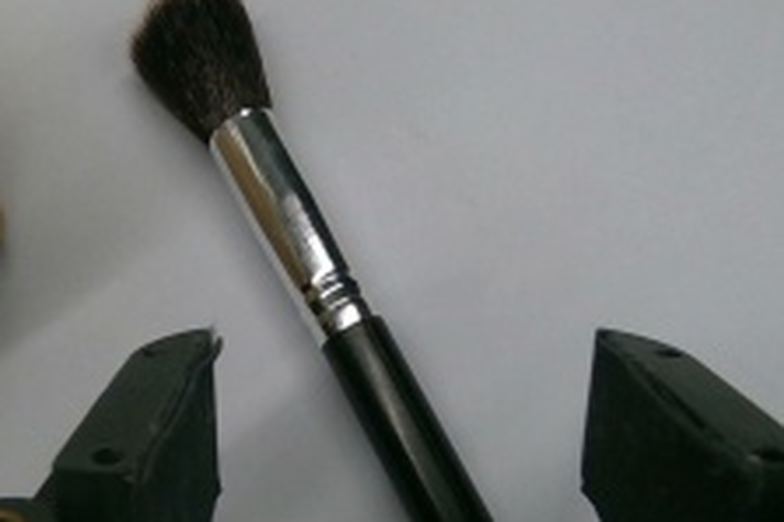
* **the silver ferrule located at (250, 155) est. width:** 0.4 inches
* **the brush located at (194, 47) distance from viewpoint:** 5.5 inches
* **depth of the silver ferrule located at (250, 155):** 5.4 inches
